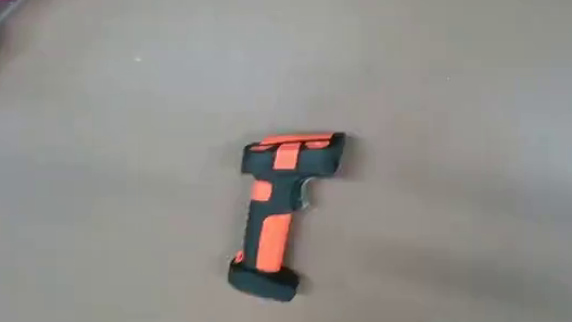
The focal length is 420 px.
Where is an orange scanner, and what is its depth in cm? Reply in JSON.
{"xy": [281, 163], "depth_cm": 41.6}
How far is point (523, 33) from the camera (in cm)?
42.9
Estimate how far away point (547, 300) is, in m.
0.474
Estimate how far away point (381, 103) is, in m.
0.454
